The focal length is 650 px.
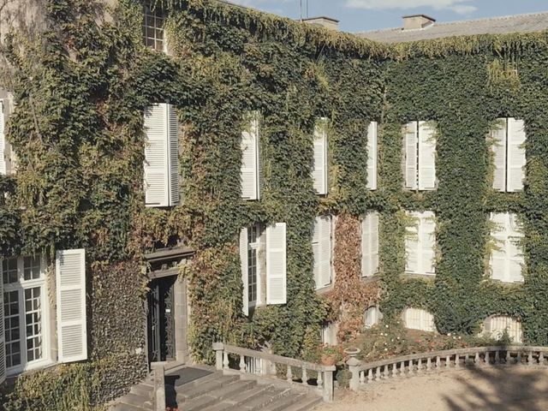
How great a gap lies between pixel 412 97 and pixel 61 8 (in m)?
11.7

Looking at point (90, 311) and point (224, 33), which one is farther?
point (224, 33)

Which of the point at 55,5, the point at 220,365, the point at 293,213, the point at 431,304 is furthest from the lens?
the point at 431,304

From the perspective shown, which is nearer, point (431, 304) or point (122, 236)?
point (122, 236)

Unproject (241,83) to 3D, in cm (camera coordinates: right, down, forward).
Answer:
(-79, -291, 1560)

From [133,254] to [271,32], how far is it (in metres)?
6.78

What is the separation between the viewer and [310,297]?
17859mm

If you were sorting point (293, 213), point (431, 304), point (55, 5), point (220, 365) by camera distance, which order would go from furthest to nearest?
1. point (431, 304)
2. point (293, 213)
3. point (220, 365)
4. point (55, 5)

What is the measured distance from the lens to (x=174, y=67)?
14.0 m

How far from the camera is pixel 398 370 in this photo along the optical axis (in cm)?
1612

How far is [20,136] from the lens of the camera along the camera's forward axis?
11875mm

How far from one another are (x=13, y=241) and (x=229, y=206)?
5.36m

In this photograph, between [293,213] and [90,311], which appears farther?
[293,213]

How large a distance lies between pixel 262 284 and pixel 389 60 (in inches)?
332

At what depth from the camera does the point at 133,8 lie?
1334 centimetres

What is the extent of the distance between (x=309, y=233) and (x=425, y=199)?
15.1 feet

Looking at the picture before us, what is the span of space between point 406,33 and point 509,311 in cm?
1016

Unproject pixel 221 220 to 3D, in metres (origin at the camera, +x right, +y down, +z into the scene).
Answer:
(-1.23, 0.35, 15.22)

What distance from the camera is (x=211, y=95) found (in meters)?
14.9

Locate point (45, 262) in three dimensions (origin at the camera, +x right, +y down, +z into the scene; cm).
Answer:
(-421, 105, 1204)

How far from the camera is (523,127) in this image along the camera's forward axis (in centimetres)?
1875

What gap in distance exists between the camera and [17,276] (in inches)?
460

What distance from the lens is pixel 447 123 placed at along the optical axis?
776 inches
